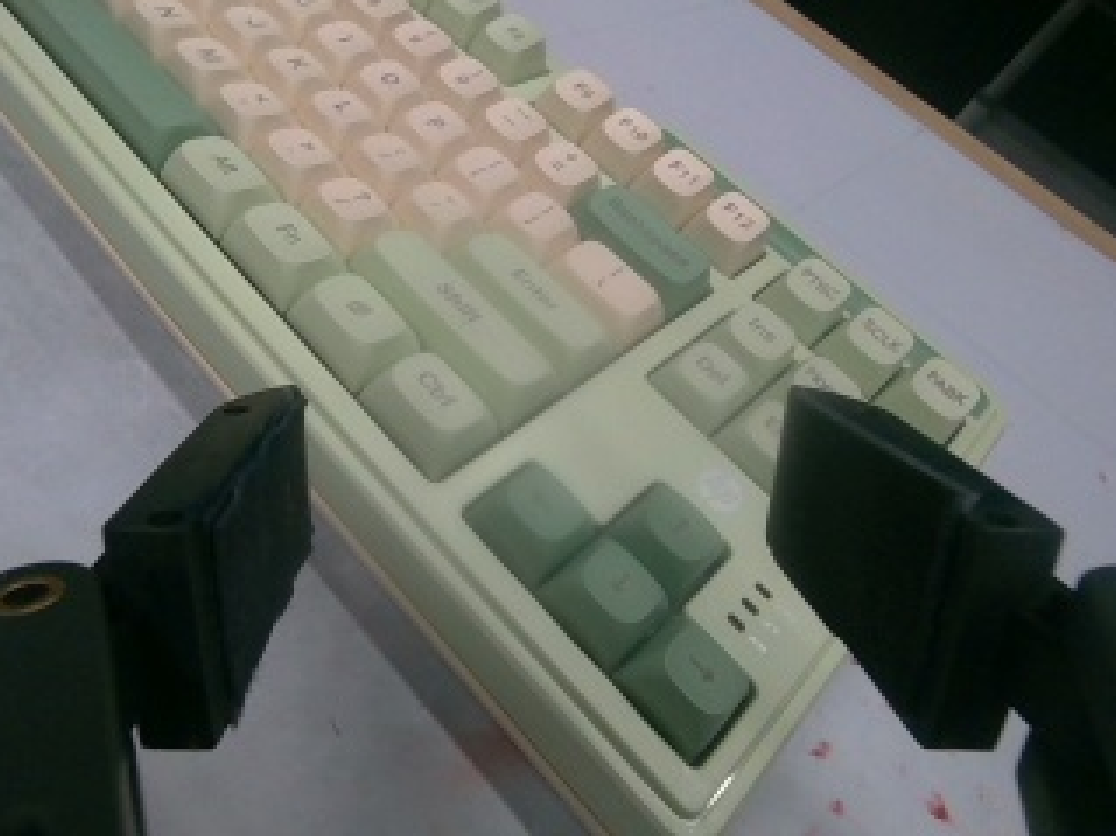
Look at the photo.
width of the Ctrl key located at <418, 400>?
2.2 centimetres.
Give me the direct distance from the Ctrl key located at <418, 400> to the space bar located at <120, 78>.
10.5 centimetres.
